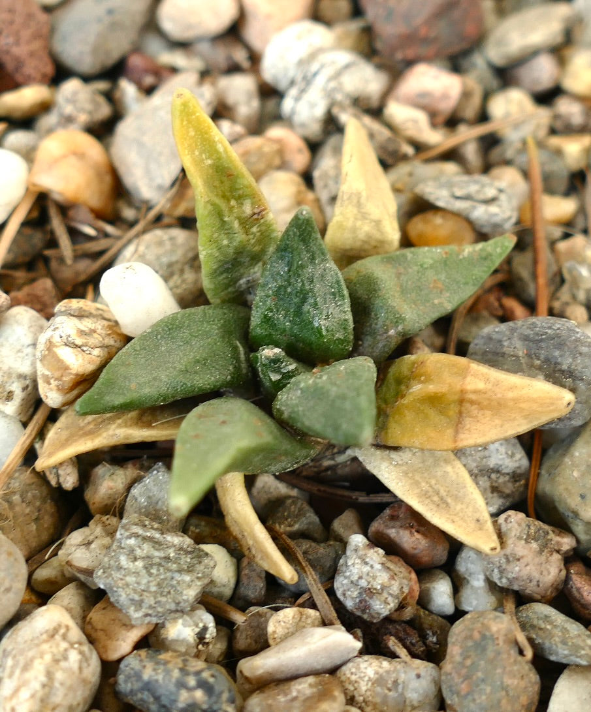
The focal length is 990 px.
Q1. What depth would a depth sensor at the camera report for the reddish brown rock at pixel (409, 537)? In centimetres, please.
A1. Roughly 12.0 centimetres.

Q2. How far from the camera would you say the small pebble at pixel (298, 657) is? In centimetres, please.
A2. Roughly 10.8 centimetres.

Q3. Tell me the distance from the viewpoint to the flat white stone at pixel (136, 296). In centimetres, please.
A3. Roughly 12.4 centimetres.

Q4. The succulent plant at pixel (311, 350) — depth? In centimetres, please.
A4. Roughly 12.2 centimetres.

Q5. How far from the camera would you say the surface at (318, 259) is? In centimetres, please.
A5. Roughly 11.6 centimetres.

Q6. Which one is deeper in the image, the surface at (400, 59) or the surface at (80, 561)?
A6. The surface at (400, 59).

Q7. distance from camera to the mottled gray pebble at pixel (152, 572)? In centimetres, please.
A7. Roughly 11.1 centimetres.

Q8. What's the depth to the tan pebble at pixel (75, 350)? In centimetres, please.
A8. Roughly 12.1 centimetres.

